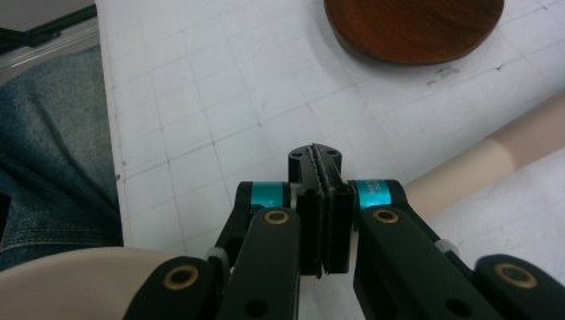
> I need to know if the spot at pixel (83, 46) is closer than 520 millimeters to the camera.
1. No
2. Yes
1.
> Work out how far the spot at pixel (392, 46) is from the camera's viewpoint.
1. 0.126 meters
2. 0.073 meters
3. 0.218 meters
1.
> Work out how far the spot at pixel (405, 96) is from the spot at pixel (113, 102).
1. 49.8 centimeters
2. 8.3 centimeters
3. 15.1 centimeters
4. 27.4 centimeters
3.
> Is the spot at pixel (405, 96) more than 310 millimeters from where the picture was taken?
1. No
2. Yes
1.
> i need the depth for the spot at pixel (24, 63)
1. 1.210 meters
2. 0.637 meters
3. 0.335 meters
1.
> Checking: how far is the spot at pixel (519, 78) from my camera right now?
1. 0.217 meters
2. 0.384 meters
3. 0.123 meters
3.
